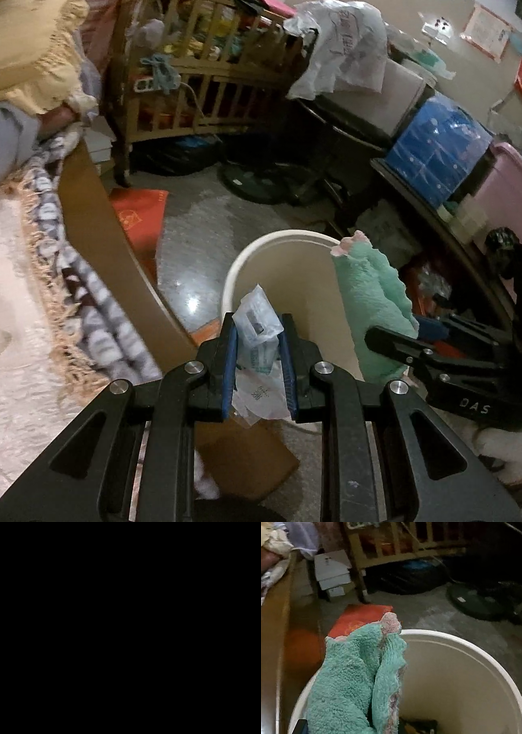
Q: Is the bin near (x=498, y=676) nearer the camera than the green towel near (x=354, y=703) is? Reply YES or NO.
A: NO
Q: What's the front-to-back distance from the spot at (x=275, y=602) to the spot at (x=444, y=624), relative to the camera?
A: The spot at (x=444, y=624) is more remote from the camera than the spot at (x=275, y=602) by 55.9 cm.
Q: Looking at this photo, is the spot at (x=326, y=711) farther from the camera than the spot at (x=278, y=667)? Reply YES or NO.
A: NO
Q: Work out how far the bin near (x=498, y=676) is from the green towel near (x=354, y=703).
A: The segment joining the bin near (x=498, y=676) and the green towel near (x=354, y=703) has a length of 19.7 cm.
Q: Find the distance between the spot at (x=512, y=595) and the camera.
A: The spot at (x=512, y=595) appears at a camera distance of 105.1 cm.
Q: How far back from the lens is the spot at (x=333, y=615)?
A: The distance between the camera and the spot at (x=333, y=615) comes out to 103.4 cm.
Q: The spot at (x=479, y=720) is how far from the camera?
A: From where the picture was taken, the spot at (x=479, y=720) is about 27.2 cm away.
